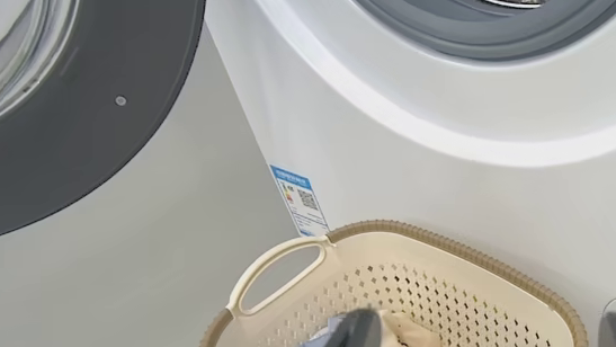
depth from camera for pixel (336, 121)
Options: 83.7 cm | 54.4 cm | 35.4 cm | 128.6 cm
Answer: 54.4 cm
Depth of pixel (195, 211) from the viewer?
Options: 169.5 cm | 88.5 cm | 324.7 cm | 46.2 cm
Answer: 88.5 cm
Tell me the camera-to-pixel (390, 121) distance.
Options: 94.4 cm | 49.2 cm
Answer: 49.2 cm
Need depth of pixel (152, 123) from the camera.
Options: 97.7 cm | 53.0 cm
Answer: 53.0 cm
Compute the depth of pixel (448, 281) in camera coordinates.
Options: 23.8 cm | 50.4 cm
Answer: 50.4 cm
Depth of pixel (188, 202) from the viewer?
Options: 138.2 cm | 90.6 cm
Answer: 90.6 cm
